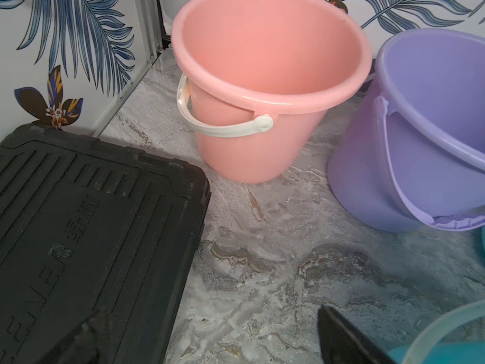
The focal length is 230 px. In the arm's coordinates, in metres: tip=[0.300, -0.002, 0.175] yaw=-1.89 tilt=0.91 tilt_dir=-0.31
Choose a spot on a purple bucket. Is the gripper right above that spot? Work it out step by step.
Purple bucket: at (445, 148)
Spot straight below the gripper: (220, 314)
Gap right in the image ≈ 0.187 m
Gap up in the image ≈ 0.116 m
Image right, in the arm's axes = (cos(yaw), sin(yaw)) = (cos(-1.89), sin(-1.89)) = (-0.314, -0.949)
Image up, in the arm's axes = (-sin(yaw), cos(yaw)) = (0.949, -0.314)
Move = gap right × image right + gap up × image up = 0.187 × (-0.314, -0.949) + 0.116 × (0.949, -0.314) = (0.051, -0.214) m
New position = tip + move = (0.300, -0.002) + (0.051, -0.214) = (0.351, -0.216) m
Length of the move = √(0.051² + (-0.214)²) = 0.220 m
Lined up (within 0.02 m)? 0.220 ≥ 0.02, so no
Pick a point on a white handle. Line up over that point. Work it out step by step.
White handle: at (261, 124)
Spot straight below the gripper: (220, 314)
Gap right in the image ≈ 0.039 m
Gap up in the image ≈ 0.146 m
Image right, in the arm's axes = (cos(yaw), sin(yaw)) = (cos(-1.89), sin(-1.89)) = (-0.314, -0.949)
Image up, in the arm's axes = (-sin(yaw), cos(yaw)) = (0.949, -0.314)
Move = gap right × image right + gap up × image up = 0.039 × (-0.314, -0.949) + 0.146 × (0.949, -0.314) = (0.126, -0.083) m
New position = tip + move = (0.300, -0.002) + (0.126, -0.083) = (0.426, -0.085) m
Length of the move = √(0.126² + (-0.083)²) = 0.151 m
Lined up to begin with (within 0.02 m)? 0.151 ≥ 0.02, so no
